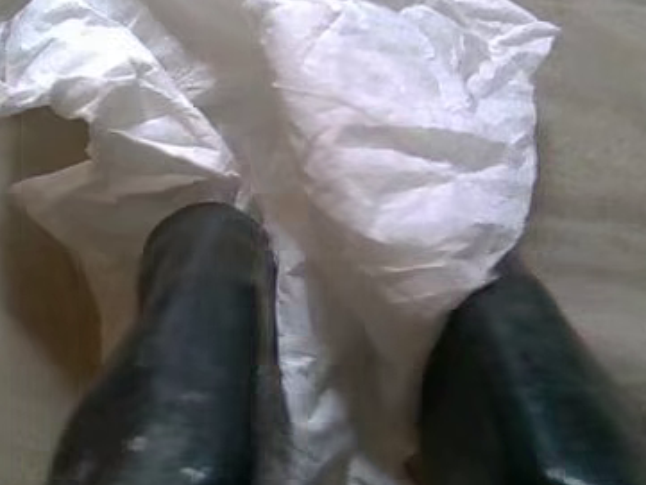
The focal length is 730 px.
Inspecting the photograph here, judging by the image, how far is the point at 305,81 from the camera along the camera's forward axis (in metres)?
0.090

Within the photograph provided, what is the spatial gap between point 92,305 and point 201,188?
0.98 inches

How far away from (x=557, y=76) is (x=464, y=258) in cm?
4.6

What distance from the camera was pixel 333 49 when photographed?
9.5 centimetres

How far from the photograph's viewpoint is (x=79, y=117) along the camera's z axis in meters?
0.109

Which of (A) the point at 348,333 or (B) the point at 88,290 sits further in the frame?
(B) the point at 88,290

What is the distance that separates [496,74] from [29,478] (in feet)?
0.305

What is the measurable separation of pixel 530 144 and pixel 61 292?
7.4 centimetres

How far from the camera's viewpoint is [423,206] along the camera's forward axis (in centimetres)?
8.2

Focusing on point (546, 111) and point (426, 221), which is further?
point (546, 111)

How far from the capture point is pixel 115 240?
0.113m

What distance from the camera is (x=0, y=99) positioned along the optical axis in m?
0.116

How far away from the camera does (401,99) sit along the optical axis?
0.093 metres

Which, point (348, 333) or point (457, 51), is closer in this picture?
point (348, 333)

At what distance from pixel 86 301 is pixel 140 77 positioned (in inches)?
1.37

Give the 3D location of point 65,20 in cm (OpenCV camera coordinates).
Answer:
(-4.2, -3.6, 11.4)

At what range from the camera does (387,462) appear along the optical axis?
8.4 cm

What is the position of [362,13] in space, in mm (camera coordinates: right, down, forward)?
(6, -34, 104)

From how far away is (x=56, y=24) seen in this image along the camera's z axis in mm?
114

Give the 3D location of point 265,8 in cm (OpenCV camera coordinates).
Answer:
(-0.8, -3.3, 9.8)

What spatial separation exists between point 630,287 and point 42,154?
0.300ft
